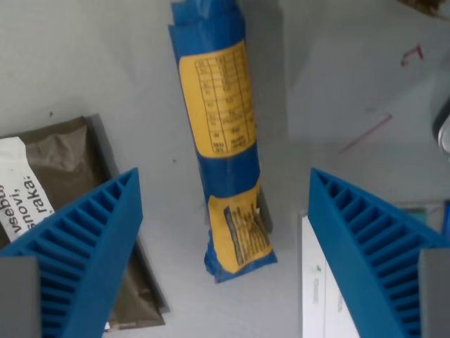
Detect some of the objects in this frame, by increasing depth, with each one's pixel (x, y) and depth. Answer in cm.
- blue and yellow wrapper: [207, 36]; 17.9 cm
- brown plastic package: [65, 159]; 23.3 cm
- brown object: [134, 306]; 27.3 cm

